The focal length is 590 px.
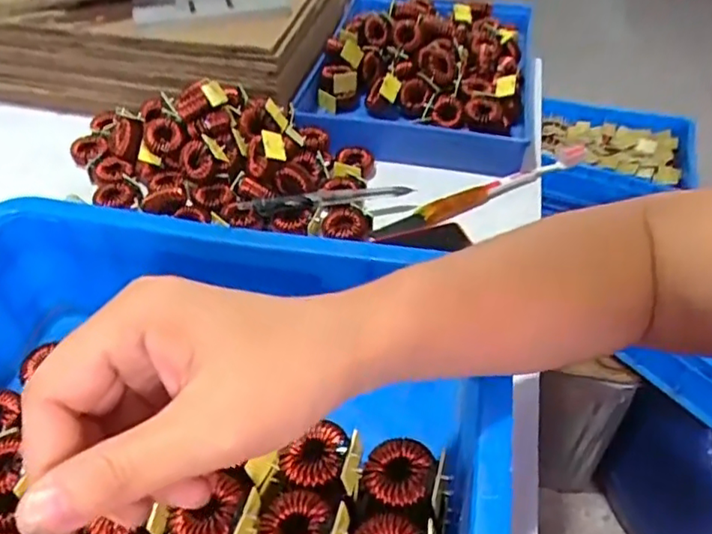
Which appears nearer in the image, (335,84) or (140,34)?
(140,34)

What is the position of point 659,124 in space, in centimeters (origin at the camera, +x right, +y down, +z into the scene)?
(66.6, -31.2, 128.6)

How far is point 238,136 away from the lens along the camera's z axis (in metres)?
0.52

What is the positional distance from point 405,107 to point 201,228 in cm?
33.0

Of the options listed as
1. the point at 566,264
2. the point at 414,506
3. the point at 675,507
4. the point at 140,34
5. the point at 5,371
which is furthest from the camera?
the point at 675,507

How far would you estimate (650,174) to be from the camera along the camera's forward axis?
4.078 feet

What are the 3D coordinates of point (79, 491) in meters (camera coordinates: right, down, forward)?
(-0.078, 0.063, 0.166)

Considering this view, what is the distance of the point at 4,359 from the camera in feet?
1.23

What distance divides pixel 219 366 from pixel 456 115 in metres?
0.45

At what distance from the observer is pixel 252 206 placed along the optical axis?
0.48m

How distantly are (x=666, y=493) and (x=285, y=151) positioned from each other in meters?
0.78

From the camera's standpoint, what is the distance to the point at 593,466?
102.4 centimetres

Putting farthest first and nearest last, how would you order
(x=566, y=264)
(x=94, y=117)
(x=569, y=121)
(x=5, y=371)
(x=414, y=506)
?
(x=569, y=121), (x=94, y=117), (x=5, y=371), (x=566, y=264), (x=414, y=506)

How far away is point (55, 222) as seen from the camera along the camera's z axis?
1.222ft

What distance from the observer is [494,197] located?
20.67 inches

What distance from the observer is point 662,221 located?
29.6 centimetres

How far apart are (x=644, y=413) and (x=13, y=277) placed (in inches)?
32.44

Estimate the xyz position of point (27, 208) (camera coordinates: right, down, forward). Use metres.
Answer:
(-0.205, -0.037, 0.365)

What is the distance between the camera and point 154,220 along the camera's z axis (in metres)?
0.36

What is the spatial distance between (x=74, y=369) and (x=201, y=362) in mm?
38

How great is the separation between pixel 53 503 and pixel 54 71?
0.53 m

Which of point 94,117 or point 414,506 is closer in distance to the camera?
point 414,506

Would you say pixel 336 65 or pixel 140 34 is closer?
pixel 140 34
